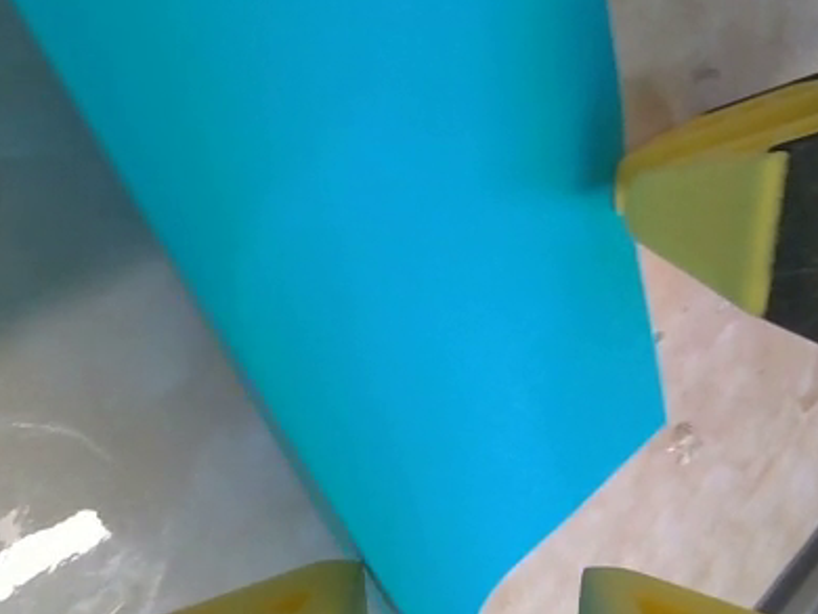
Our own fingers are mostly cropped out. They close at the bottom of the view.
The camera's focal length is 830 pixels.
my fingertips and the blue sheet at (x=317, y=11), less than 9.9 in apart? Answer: Yes.
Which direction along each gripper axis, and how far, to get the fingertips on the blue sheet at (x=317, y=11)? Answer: 1.1 in to the left, 2.1 in up, 3.3 in forward.
